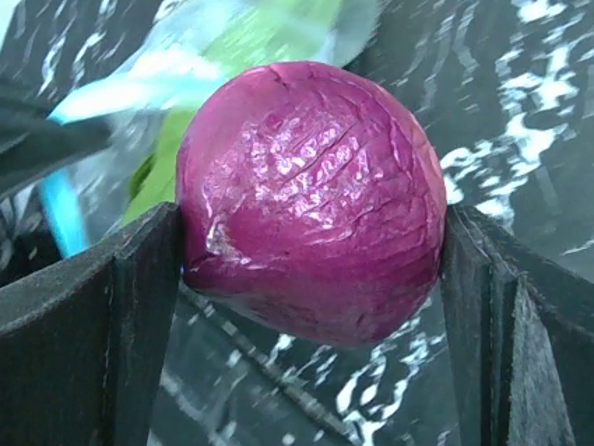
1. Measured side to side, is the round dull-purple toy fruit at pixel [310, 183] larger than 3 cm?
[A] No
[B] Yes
B
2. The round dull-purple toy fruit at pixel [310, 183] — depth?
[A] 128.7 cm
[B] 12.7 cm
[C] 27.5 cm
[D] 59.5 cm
B
